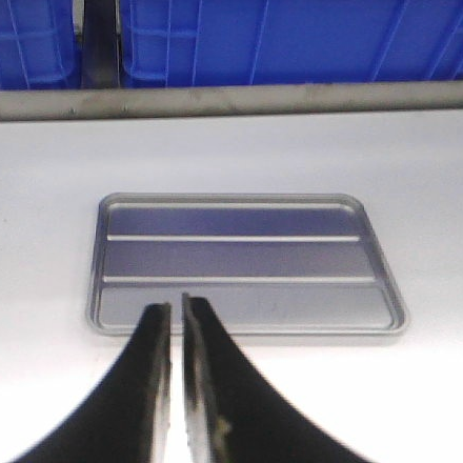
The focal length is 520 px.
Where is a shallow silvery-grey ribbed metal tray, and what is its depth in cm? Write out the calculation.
Pixel: (283, 263)
Opposite edges: (93, 264), (385, 264)
Size in pixels = 385 − 93 = 292 px
Actual size ≈ 23.5 cm
Depth = focal length × actual size ÷ size in pixels = 520 × 23.5 ÷ 292 = 41.8 cm
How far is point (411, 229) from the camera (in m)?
0.459
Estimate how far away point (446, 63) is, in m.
0.565
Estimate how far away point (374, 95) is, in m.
0.580
